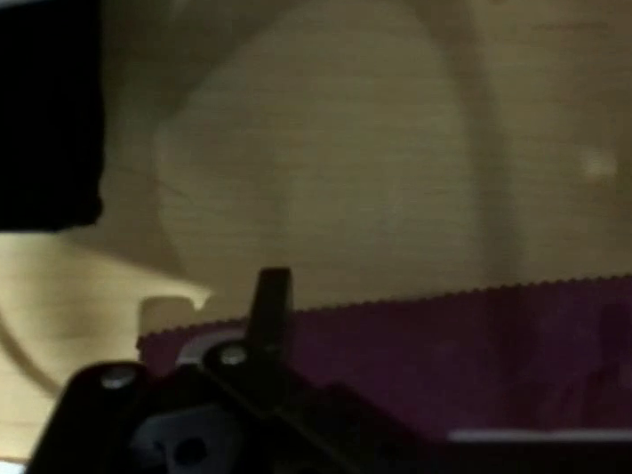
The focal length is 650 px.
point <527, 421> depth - 7in
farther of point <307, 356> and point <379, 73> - point <307, 356>
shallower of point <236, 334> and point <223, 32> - point <223, 32>
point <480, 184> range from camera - 6in
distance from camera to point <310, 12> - 6in
